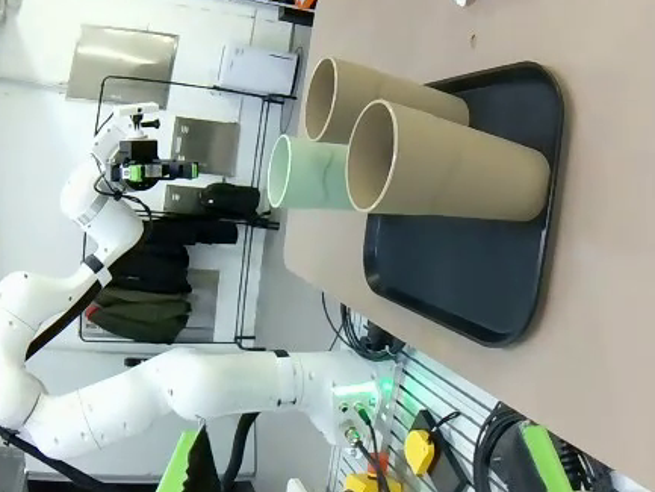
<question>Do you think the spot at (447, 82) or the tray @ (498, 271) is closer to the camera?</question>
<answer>Pretty sure it's the tray @ (498, 271).</answer>
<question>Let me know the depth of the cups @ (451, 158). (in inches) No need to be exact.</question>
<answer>15 in.</answer>
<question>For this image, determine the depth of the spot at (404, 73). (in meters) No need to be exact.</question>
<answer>0.71 m, roughly.</answer>
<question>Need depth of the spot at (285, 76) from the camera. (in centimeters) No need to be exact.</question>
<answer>Depth: 413 cm.</answer>
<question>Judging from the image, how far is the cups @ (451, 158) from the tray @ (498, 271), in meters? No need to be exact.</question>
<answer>Roughly 0.15 m in a straight line.</answer>
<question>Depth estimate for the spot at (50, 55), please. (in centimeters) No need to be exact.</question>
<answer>Around 371 cm.</answer>
